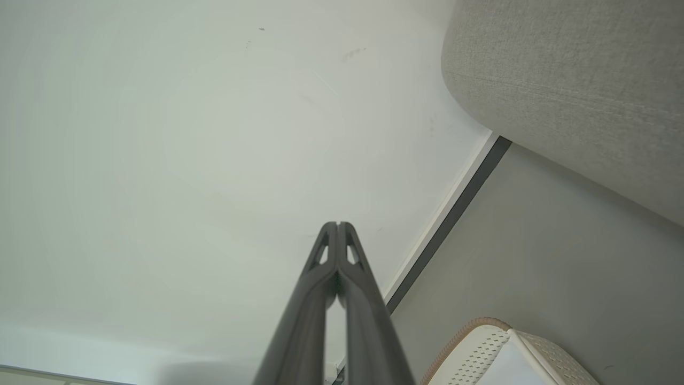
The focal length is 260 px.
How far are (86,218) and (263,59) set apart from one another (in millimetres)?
567

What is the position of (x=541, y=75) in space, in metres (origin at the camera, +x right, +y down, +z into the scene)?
(0.167, -0.115, 0.212)

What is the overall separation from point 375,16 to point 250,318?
874 millimetres

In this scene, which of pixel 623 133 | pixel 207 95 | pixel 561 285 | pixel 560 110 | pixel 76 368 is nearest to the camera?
pixel 623 133

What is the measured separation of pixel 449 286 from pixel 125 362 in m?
1.136

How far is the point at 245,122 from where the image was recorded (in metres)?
0.532

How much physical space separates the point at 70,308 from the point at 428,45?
1.176 meters

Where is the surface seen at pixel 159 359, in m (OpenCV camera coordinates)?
(-0.653, 0.527, 0.906)

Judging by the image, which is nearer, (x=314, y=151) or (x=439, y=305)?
(x=314, y=151)

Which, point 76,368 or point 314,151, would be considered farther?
point 76,368

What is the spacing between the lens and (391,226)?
71.5 cm

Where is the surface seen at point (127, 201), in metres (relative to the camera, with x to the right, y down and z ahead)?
(-0.494, -0.026, 0.590)

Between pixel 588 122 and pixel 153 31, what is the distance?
619 millimetres

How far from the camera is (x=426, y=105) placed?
0.555 metres

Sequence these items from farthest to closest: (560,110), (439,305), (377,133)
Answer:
(439,305) > (377,133) > (560,110)

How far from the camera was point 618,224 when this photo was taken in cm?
38.8

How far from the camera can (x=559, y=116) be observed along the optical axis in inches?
8.26

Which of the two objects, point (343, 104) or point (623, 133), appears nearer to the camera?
point (623, 133)

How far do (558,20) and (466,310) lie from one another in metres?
0.591

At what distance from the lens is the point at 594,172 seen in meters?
0.228

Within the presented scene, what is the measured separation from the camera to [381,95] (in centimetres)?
53.5

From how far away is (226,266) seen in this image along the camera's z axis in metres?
0.721

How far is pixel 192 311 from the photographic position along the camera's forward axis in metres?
0.799
